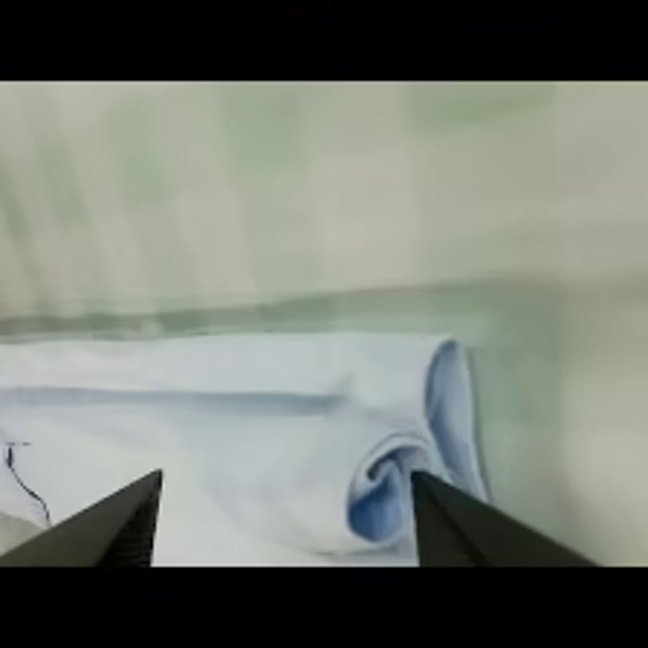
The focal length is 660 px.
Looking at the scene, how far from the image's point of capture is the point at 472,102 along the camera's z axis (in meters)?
0.168

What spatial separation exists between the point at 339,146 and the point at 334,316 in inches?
2.36

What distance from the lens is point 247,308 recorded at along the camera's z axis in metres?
0.272

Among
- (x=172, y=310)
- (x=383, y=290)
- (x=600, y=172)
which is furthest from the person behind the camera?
(x=172, y=310)

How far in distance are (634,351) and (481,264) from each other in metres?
0.044

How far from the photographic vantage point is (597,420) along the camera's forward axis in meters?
0.175

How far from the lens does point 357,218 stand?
0.683 feet

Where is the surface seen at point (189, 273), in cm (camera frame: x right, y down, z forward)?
(-4.1, -3.8, 29.3)

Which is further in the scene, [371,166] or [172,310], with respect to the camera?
[172,310]

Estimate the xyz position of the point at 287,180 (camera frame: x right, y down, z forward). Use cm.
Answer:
(0.2, -6.1, 22.5)

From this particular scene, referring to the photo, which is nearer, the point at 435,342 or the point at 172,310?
the point at 435,342

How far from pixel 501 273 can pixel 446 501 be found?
0.063 m

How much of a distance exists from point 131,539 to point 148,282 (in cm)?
17.9

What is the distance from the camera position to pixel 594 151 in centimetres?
15.1

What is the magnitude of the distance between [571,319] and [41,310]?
1.154 feet

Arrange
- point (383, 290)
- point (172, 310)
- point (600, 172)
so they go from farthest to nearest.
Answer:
1. point (172, 310)
2. point (383, 290)
3. point (600, 172)

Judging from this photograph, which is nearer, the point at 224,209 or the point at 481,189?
the point at 481,189

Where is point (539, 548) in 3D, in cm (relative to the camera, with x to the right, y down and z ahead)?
(5.4, 4.0, 14.0)

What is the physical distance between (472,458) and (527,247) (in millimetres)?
72

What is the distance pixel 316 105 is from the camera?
0.205m

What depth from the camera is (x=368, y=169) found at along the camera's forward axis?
0.653ft

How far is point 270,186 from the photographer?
0.764ft

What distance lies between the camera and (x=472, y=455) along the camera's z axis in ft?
0.686
